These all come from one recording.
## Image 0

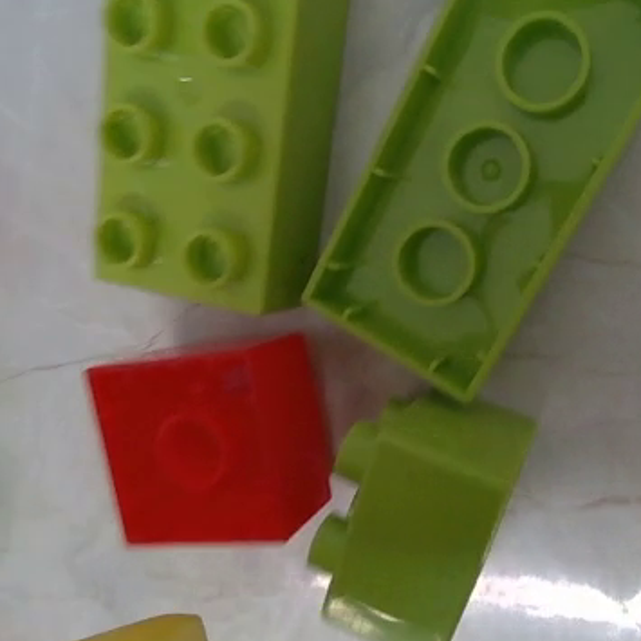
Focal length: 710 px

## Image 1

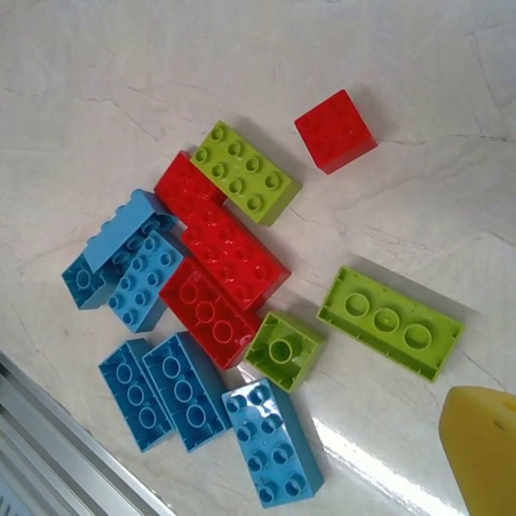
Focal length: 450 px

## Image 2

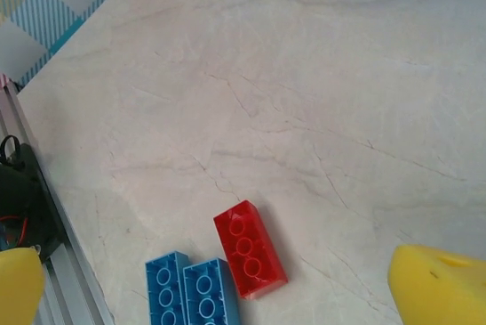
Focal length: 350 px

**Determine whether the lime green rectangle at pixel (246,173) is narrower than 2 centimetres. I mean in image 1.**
No

